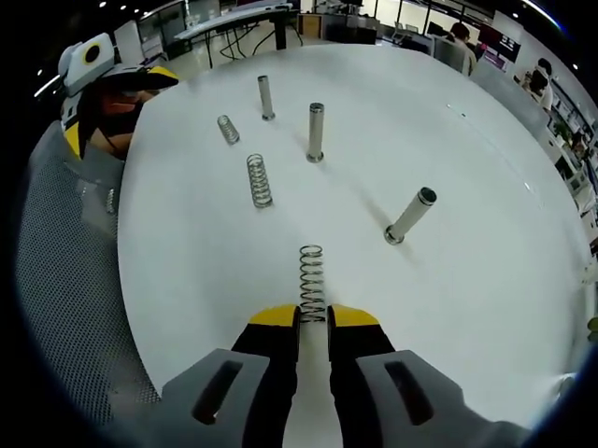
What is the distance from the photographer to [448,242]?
14.3 centimetres

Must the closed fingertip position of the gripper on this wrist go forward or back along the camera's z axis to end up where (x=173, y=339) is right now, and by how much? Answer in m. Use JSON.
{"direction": "back", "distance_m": 0.020}

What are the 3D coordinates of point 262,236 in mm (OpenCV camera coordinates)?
(-34, 12, 147)

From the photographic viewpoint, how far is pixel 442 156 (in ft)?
0.65

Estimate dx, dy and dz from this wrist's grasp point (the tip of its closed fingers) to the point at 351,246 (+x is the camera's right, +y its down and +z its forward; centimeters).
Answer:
(2.9, -4.2, 1.8)

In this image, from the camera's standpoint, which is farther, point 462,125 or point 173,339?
point 462,125

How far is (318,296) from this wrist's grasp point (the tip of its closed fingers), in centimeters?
1.2

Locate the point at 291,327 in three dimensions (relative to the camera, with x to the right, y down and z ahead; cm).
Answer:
(-0.7, 5.0, 8.4)

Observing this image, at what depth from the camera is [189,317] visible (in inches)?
4.54

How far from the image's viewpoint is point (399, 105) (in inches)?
9.98

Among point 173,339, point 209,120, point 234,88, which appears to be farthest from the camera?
point 234,88

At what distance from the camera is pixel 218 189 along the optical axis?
170 mm

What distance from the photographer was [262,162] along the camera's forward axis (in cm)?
18.4

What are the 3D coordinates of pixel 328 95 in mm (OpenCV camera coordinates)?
(33, -189, 255)

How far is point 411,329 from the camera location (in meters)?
0.11

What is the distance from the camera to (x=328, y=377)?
9.8 cm

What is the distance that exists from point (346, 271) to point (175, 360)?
5.98 inches

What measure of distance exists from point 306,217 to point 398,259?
7.9cm

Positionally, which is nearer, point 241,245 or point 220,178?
point 241,245

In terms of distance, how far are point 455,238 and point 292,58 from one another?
0.51m

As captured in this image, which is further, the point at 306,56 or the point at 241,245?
the point at 306,56

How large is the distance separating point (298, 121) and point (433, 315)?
241mm

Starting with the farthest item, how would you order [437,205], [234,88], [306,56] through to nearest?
[306,56], [234,88], [437,205]

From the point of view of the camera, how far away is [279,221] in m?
0.15

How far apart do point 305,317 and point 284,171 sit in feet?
0.41

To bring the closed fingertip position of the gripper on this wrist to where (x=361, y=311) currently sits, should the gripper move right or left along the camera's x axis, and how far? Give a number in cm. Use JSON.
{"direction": "right", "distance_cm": 2.5}

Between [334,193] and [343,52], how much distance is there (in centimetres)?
53.9
